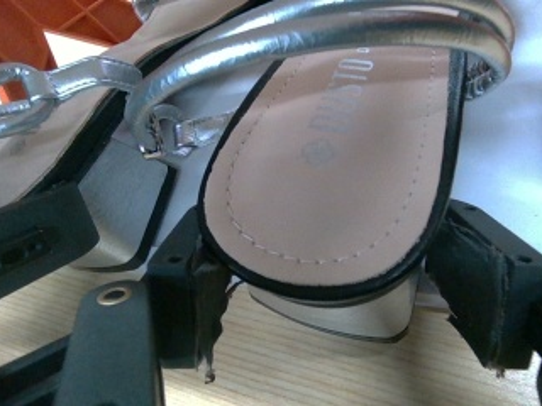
what is distance of the spot at (4, 151) to the camera
The depth is 13.6 cm.
what is distance of the spot at (400, 105) to the camera
The depth is 8.6 cm.
what is distance of the spot at (463, 227) to the camera
The depth is 7.9 cm.
what is distance of the spot at (495, 361) to the camera
The depth is 7.0 cm.
what is distance of the spot at (16, 356) to the camera
The depth is 17.7 cm.
what is distance of the spot at (258, 344) to the camera
The depth is 13.3 cm.
Tell me how far into the scene the spot at (287, 127) sits, measured from the camera.
I'd estimate 9.2 cm.
